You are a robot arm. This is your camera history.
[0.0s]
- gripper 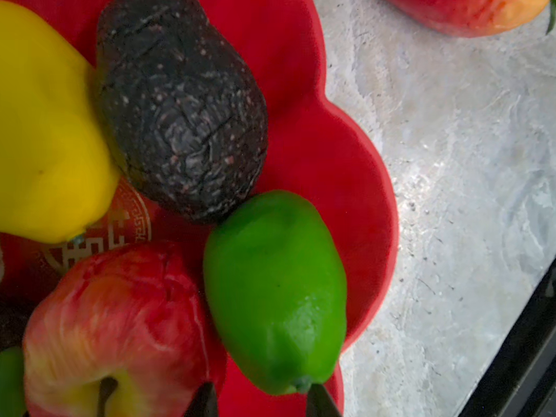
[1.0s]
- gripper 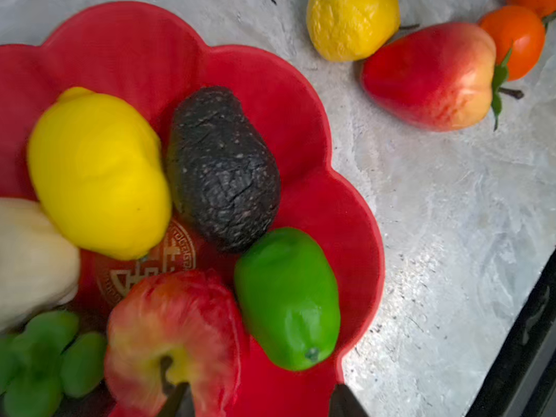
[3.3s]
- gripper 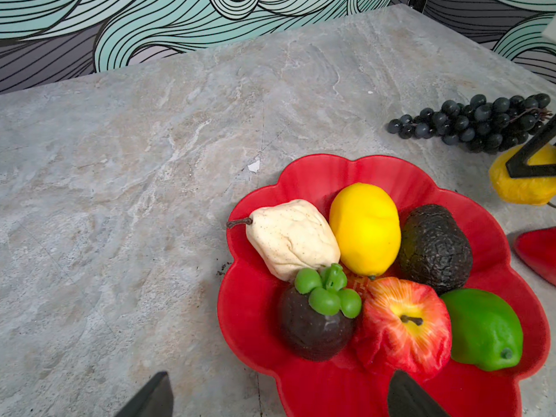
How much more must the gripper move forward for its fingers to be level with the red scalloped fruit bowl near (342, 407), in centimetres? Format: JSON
{"result_cm": 6.2}
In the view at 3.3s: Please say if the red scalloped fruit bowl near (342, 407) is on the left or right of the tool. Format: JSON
{"result": "right"}
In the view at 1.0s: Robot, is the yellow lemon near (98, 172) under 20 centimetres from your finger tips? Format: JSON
{"result": true}
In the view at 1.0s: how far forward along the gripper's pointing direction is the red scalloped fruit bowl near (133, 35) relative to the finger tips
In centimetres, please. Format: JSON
{"result_cm": 15.0}
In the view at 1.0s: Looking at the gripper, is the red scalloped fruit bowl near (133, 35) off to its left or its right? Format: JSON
{"result": "left"}
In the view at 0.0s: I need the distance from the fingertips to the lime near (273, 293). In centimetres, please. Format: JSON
{"result_cm": 2.7}
